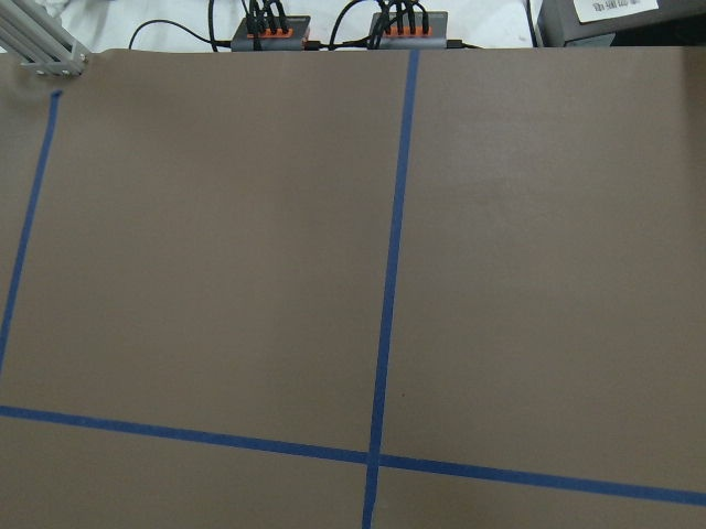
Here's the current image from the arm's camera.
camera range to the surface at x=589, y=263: 17.7 inches.
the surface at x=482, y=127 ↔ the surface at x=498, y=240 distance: 4.5 inches.
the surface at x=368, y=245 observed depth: 19.1 inches.
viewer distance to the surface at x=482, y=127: 19.3 inches.
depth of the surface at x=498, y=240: 18.3 inches.
